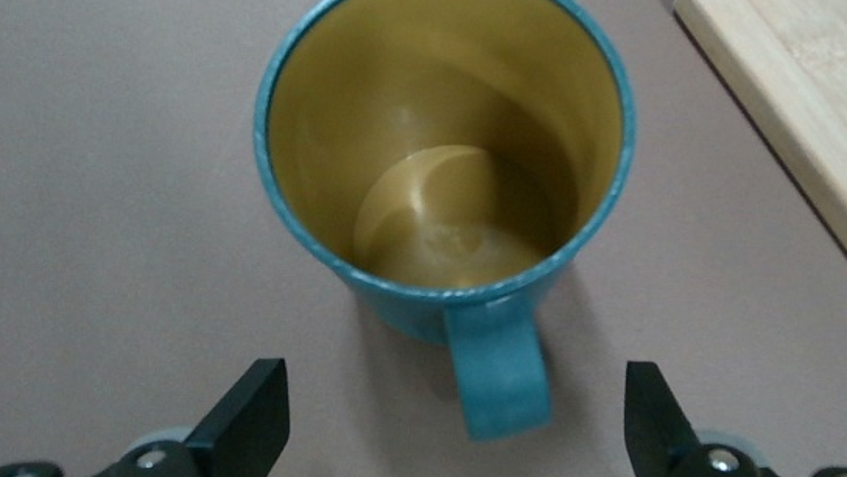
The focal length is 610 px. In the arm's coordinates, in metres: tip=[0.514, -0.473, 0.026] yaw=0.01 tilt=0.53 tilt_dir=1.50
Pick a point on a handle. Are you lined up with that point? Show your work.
Handle: pixel (500, 374)
Where the gripper would land: (456, 398)
Offset right in the image ≈ 0.010 m
Offset up in the image ≈ 0.000 m
Image right, in the arm's axes = (cos(yaw), sin(yaw)) = (cos(0.01), sin(0.01)) = (1.000, 0.010)
Image up, in the arm's axes = (-sin(yaw), cos(yaw)) = (-0.010, 1.000)
Move = offset right * image right + offset up * image up = 0.010 * (1.000, 0.010) + 0.000 * (-0.010, 1.000) = (0.010, 0.000) m
Goal = tip + move = (0.514, -0.473) + (0.010, 0.000) = (0.524, -0.473) m
Distance to move = sqrt(0.010^2 + 0.000^2) = 0.010 m
Lined up (within 0.02 m)? 0.010 < 0.02, so yes
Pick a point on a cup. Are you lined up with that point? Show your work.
Cup: pixel (446, 113)
Where the gripper would land: (456, 398)
Offset right in the image ≈ -0.004 m
Offset up in the image ≈ 0.093 m
Image right, in the arm's axes = (cos(yaw), sin(yaw)) = (cos(0.01), sin(0.01)) = (1.000, 0.010)
Image up, in the arm's axes = (-sin(yaw), cos(yaw)) = (-0.010, 1.000)
Move = offset right * image right + offset up * image up = -0.004 * (1.000, 0.010) + 0.093 * (-0.010, 1.000) = (-0.005, 0.093) m
Goal = tip + move = (0.514, -0.473) + (-0.005, 0.093) = (0.509, -0.380) m
Distance to move = sqrt((-0.005)^2 + 0.093^2) = 0.093 m
Lined up (within 0.02 m)? 0.093 >= 0.02, so no
